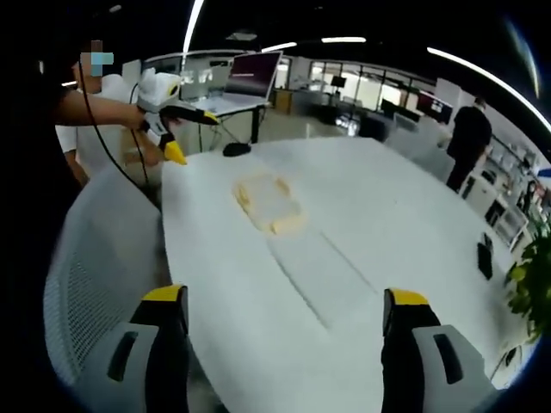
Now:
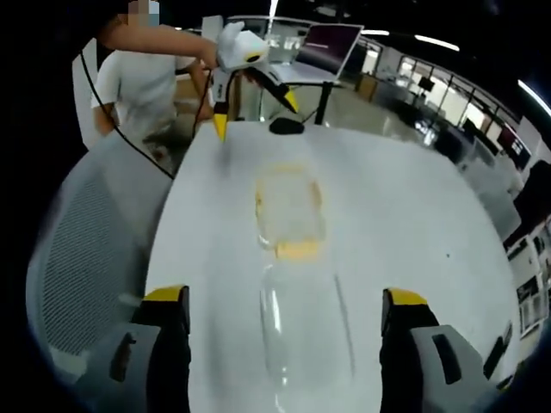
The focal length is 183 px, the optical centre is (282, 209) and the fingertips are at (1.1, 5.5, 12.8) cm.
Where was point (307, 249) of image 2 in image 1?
[293, 223]
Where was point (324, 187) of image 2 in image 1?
[287, 181]
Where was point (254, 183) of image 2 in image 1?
[231, 191]
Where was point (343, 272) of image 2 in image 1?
[327, 231]
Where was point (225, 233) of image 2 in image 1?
[227, 230]
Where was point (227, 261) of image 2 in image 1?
[238, 248]
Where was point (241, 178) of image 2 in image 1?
[218, 191]
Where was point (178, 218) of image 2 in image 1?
[181, 232]
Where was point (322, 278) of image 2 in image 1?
[312, 237]
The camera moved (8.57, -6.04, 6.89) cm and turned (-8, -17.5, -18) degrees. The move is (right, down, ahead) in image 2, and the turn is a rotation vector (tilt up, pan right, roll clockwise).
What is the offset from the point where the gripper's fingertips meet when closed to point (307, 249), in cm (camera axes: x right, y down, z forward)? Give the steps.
Same point in image 1: (293, 223)
Lens distortion: small
With the camera's turn undone = (293, 223) rotated by (8, 17.5, 18) degrees = (350, 210)
Disparity in x = 350 - 307 = 43 px
Pixels from centre = 350 - 282 = 68 px
Depth = (focal length * move right - pixels from centre * move ahead) / disparity = (183 * 8.57 - 68 * 6.89) / 43 = (1568.31 - 468.52) / 43 = 1099.79 / 43 = 25.6 cm
Right of the camera ~ 3.5 cm
Down from the camera ~ 5.8 cm
From the fingertips = (right, down, depth) - fingertips = (3.5, 5.8, 25.6) - (1.1, 5.5, 12.8) = (2.4, 0.3, 12.8) cm
Between the fingers? no
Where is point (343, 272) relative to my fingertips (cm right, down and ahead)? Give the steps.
Same point in image 1: (327, 231)
Lens distortion: too large to triangulate
Estimated depth ~ 24.6 cm
Right of the camera ~ 8.8 cm
Down from the camera ~ 9.3 cm
From the fingertips = (right, down, depth) - fingertips = (8.8, 9.3, 24.6) - (1.1, 5.5, 12.8) = (7.7, 3.8, 11.8) cm
Between the fingers? no
